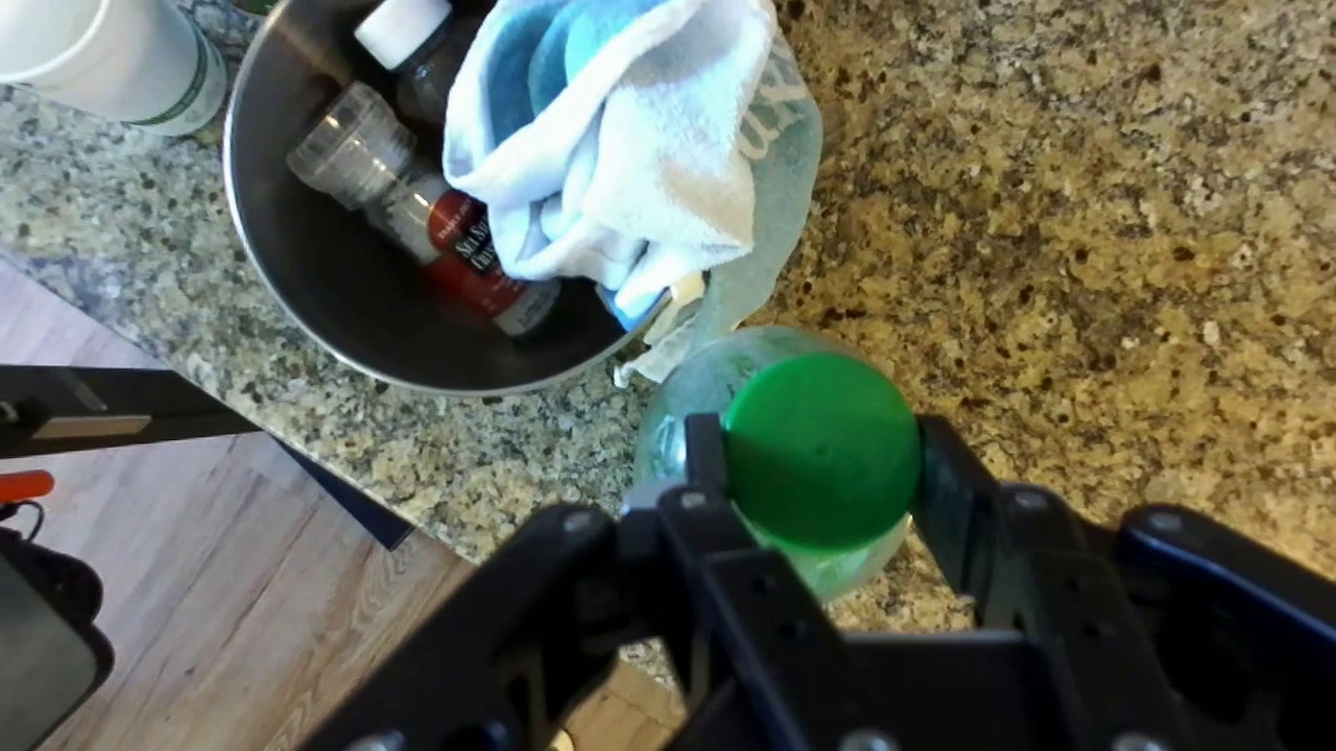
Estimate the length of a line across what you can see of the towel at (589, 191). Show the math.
Real size ≈ 14.0 cm
Opposite edges: (464, 191), (810, 191)
Apparent size = 810 − 464 = 346 px
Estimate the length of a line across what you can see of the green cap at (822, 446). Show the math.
Real size ≈ 4.0 cm
Opposite edges: (814, 354), (832, 551)
Apparent size = √((832 − 814)² + (551 − 354)²) = 198 px
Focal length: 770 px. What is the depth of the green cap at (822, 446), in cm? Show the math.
Depth = focal length × real size / apparent size = 770 × 4.0 / 198 = 15.6 cm
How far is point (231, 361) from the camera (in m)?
0.43
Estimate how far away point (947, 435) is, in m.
0.15
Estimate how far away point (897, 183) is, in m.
0.43
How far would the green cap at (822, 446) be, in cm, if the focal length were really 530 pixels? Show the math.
Depth = focal length × real size / apparent size = 530 × 4.0 / 198 = 10.7 cm
